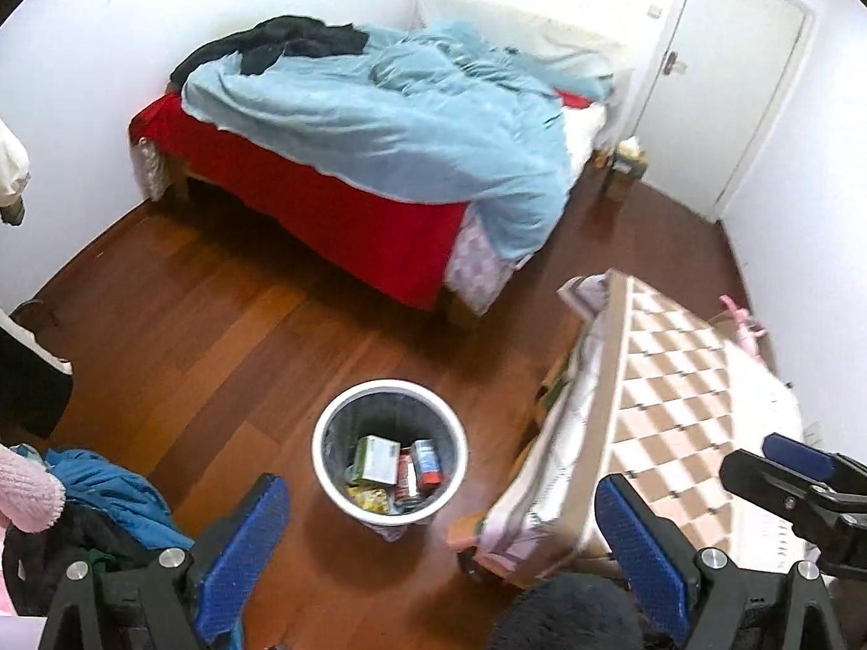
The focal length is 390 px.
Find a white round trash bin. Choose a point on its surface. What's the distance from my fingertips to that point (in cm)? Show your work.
Where the fingertips would meet: pixel (439, 466), depth ≈ 13.1 cm
White round trash bin: pixel (389, 408), depth ≈ 71.4 cm
Forward = object depth − fingertip depth = 71.4 − 13.1 = 58.3 cm
Right of the fingertips ≈ -9.4 cm
Down from the fingertips ≈ 4.5 cm
Total distance = √(forward² + right² + down²) = √(58.3² + (-9.4)² + 4.5²) = 59.2 cm
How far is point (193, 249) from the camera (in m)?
1.168
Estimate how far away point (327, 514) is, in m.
0.779
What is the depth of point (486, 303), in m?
0.923
